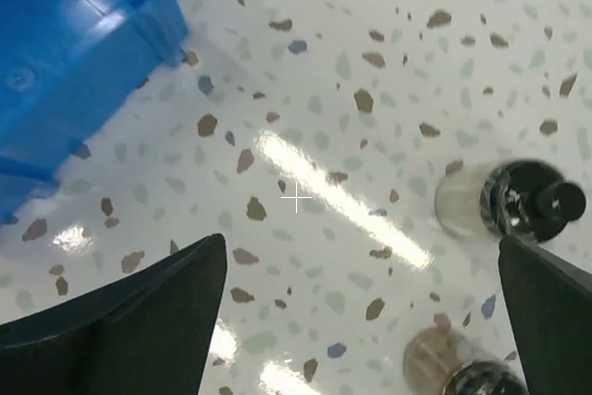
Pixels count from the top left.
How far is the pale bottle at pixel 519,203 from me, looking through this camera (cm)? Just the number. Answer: 30.2
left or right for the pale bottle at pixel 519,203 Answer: right
